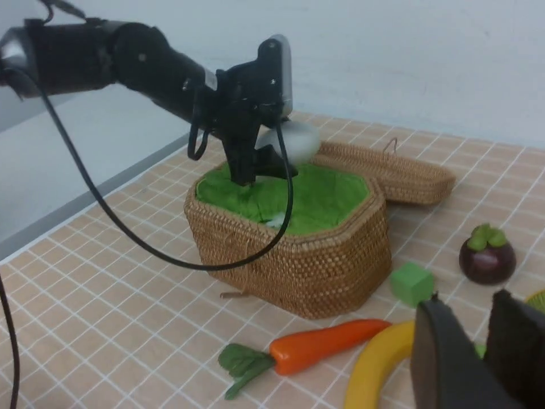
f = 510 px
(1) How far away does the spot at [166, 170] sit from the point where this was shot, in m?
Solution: 1.073 metres
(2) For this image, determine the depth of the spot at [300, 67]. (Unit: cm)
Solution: 111.1 centimetres
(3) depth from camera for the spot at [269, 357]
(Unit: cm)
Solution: 56.3 centimetres
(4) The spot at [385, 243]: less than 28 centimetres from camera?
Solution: nope
